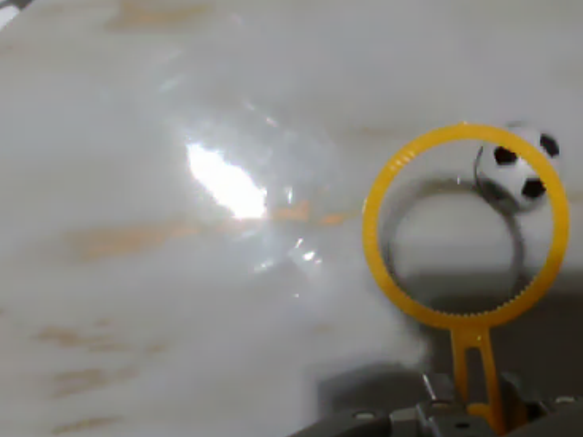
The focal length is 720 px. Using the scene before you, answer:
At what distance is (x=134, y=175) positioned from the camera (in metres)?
0.288

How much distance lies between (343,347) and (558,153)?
0.375 ft

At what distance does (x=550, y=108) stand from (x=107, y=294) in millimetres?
189

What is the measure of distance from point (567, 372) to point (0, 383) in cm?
22.0

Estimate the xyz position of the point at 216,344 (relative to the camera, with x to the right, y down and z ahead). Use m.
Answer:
(-0.029, 0.049, 0.283)

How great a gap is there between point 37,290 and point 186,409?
0.243ft

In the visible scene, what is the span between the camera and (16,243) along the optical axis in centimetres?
29.0

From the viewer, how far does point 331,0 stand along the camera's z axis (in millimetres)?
287

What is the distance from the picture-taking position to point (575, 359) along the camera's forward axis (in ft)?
0.899

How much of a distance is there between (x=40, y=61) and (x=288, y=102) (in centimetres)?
9.8

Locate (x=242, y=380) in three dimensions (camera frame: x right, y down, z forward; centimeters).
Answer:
(-1.9, 6.3, 28.2)

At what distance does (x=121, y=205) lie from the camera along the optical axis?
0.288 m

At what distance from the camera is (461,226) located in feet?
0.907

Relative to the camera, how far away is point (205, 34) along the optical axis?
0.289 metres

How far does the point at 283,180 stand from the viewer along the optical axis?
0.285 metres

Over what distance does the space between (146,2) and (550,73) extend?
16.2cm

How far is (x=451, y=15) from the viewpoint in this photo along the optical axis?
283 millimetres

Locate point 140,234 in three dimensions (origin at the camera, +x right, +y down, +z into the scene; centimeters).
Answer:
(-5.9, 0.6, 28.7)
